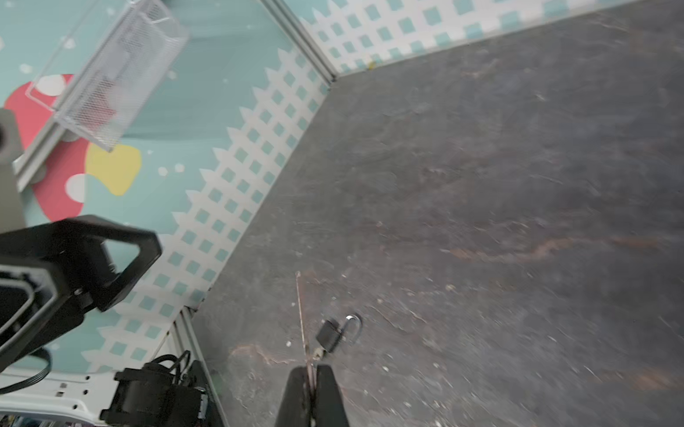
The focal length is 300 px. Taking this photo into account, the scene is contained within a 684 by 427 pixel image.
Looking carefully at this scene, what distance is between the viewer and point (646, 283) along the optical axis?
252mm

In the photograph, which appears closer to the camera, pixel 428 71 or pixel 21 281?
pixel 21 281

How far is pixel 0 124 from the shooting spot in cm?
15.5

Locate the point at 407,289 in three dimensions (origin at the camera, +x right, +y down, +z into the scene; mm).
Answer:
(78, 88, 372)

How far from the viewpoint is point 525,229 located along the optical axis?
1.068 feet

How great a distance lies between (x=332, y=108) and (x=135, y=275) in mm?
636

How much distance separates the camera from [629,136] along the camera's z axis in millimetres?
312

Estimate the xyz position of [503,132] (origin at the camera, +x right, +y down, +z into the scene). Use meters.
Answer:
(0.202, -0.095, 0.399)

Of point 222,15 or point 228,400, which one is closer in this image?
point 228,400

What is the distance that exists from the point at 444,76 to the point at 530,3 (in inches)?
5.48

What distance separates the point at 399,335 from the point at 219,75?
0.674 metres

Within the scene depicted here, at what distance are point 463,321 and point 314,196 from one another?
1.205ft

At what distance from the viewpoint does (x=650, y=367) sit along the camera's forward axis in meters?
0.229

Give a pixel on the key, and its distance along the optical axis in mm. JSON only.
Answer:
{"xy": [318, 353], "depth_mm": 400}

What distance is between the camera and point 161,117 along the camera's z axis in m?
0.635

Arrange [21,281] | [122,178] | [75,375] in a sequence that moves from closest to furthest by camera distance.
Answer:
[21,281] → [75,375] → [122,178]

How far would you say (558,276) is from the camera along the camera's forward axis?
0.288 m

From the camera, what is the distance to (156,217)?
0.663 meters
